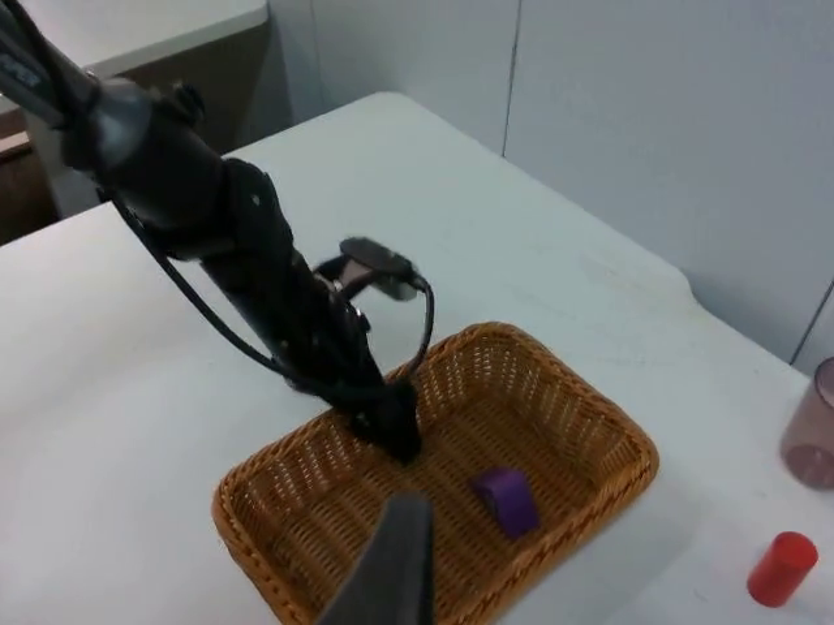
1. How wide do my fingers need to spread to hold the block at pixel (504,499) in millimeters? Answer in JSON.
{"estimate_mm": 35}
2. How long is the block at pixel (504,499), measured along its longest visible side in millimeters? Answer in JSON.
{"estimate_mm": 55}
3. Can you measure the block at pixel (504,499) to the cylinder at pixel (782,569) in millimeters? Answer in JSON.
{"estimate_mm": 194}
